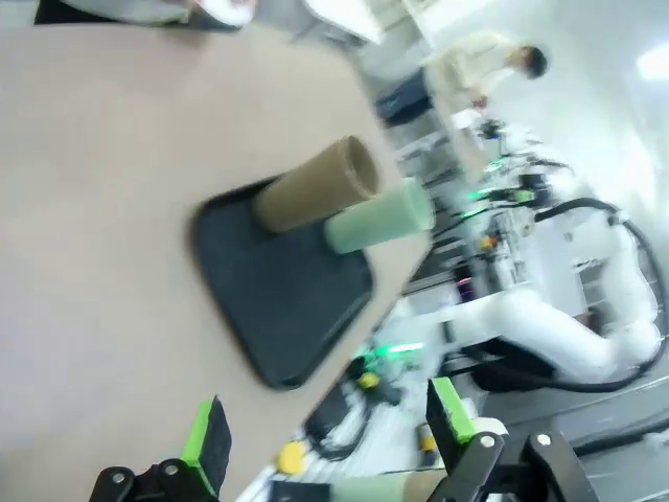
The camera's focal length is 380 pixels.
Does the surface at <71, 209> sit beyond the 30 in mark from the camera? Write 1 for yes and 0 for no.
0
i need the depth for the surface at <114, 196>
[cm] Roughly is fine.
The camera is 35 cm from the surface at <114, 196>.
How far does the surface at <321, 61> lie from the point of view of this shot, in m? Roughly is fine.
The depth is 0.86 m.
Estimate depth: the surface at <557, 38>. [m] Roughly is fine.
The depth is 3.00 m.
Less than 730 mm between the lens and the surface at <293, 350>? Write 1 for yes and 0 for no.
1
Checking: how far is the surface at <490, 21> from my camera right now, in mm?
Around 3210 mm.
